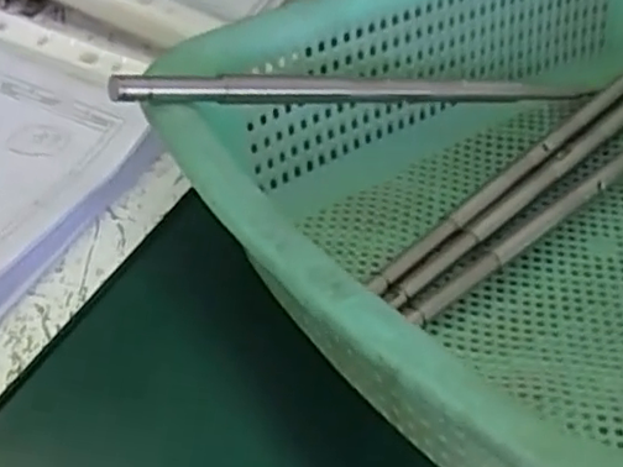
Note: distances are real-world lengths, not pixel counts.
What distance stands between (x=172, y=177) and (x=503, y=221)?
0.134m

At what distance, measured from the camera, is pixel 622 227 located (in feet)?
1.040

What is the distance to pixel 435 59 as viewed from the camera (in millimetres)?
337

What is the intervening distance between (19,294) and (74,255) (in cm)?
2.6

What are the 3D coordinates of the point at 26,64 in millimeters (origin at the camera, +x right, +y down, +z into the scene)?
(-122, -72, 349)

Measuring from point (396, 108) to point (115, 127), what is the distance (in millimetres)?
116

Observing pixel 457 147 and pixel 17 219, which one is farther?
pixel 457 147

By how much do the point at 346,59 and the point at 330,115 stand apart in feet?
0.074

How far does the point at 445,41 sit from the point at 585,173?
0.265 feet

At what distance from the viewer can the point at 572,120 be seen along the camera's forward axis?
341mm

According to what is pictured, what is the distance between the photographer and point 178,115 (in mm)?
243

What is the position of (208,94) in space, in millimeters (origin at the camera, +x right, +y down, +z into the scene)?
(-32, -43, 249)

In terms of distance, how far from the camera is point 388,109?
33.3cm

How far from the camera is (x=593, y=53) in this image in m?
0.387

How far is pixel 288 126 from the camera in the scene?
12.14 inches

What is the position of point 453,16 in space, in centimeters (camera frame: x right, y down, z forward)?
(5.9, -9.1, 33.3)

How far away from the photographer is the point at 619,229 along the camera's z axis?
31.7 cm

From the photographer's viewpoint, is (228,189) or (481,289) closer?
(228,189)

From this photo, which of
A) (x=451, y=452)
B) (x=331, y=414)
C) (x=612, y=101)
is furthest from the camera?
(x=612, y=101)

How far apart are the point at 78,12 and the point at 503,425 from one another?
312 millimetres

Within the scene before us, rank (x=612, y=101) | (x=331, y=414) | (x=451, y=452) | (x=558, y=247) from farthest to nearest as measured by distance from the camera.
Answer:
(x=612, y=101), (x=558, y=247), (x=331, y=414), (x=451, y=452)

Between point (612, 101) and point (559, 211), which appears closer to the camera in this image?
point (559, 211)

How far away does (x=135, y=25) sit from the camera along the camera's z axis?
1.233ft
